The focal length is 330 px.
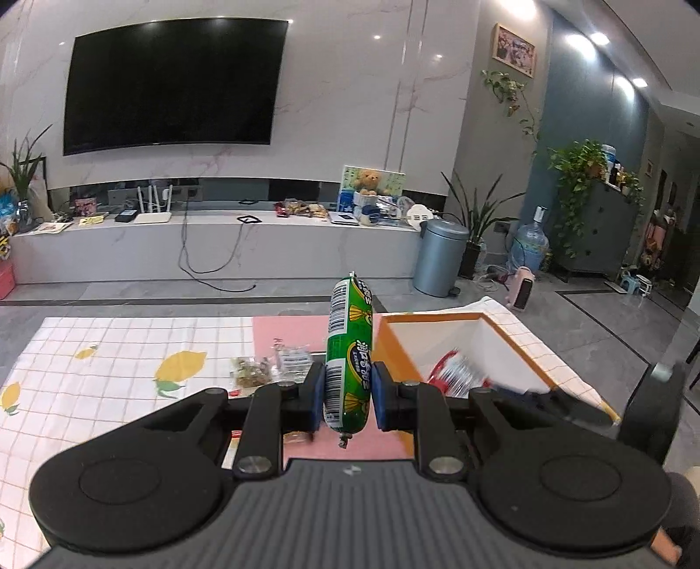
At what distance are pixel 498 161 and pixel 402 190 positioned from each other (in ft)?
2.703

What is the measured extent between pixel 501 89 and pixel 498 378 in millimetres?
2229

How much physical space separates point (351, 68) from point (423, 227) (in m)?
1.031

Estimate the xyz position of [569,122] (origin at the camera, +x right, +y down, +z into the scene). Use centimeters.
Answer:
(190.2, -148.9, 208.6)

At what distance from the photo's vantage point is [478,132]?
1965 millimetres

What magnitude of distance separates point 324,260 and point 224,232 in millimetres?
566

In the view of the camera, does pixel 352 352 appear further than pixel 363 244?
No

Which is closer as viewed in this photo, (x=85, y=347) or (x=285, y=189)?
(x=85, y=347)

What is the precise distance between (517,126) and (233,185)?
2.058 m

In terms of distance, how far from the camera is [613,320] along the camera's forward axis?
1.989 metres

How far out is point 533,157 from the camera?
216.9cm

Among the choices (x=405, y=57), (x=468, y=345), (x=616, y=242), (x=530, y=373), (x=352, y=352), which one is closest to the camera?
(x=352, y=352)

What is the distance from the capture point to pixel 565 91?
6.317 feet

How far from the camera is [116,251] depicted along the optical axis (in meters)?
1.382

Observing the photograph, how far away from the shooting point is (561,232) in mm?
2446

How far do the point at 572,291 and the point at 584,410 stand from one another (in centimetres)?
275.7

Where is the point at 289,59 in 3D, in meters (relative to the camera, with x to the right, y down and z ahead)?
(-0.342, -1.276, 1.426)

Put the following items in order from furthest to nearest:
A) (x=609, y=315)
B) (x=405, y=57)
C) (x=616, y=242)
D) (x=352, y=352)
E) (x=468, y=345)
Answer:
1. (x=616, y=242)
2. (x=609, y=315)
3. (x=405, y=57)
4. (x=468, y=345)
5. (x=352, y=352)

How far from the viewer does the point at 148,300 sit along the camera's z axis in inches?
54.43

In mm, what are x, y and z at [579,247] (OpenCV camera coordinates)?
(2053, -413, 2399)

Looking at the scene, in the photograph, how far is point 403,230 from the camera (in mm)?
1841

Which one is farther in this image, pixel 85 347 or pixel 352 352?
pixel 85 347

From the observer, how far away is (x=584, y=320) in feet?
6.249
